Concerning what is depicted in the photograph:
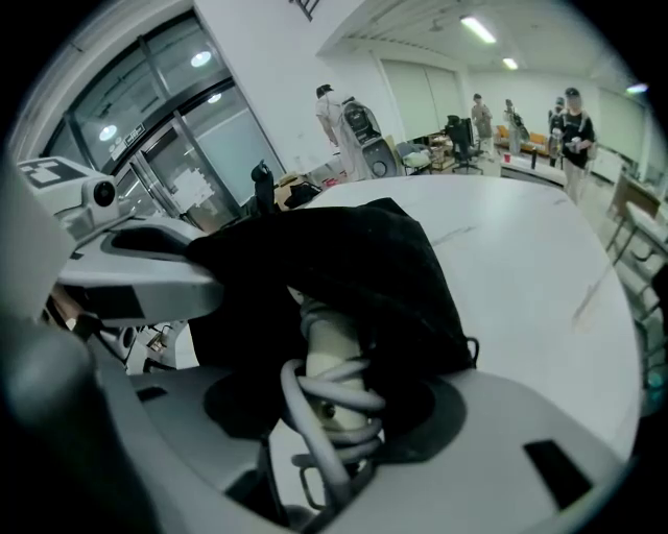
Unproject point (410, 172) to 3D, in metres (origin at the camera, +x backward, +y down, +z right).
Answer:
(-2.671, -1.930, 1.487)

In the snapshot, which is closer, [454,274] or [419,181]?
[454,274]

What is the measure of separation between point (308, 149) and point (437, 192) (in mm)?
2327

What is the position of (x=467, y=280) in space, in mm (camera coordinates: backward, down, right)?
(-143, 11, 143)

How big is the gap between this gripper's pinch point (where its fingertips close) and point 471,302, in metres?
0.144

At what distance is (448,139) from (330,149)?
2.780m

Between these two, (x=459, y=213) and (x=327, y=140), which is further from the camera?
(x=327, y=140)

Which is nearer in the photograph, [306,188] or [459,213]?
[459,213]

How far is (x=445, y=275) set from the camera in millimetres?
158

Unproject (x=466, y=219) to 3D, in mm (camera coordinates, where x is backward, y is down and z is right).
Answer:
(-200, -79, 204)

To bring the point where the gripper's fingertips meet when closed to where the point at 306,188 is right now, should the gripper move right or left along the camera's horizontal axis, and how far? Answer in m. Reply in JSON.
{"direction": "left", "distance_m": 0.308}

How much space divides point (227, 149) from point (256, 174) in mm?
1112

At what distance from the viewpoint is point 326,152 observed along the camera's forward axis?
2023mm

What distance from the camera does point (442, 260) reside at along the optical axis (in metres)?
0.173

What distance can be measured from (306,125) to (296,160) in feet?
1.955

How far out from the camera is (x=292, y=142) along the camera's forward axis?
178.7cm

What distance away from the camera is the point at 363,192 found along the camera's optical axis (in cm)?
40.6

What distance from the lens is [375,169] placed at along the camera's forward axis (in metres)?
1.397

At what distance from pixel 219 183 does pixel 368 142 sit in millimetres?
2048

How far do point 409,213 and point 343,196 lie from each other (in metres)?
0.232

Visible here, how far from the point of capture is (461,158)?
6.893ft

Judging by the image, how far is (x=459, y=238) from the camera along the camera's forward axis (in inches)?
7.18

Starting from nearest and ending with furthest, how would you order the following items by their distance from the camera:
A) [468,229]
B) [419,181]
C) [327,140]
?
1. [468,229]
2. [419,181]
3. [327,140]

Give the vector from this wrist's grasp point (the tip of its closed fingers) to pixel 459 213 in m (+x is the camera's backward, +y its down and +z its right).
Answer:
(-0.108, -0.147, 0.213)

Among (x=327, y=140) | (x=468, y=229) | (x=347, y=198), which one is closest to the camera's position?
(x=468, y=229)

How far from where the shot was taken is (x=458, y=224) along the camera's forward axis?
19.9 centimetres
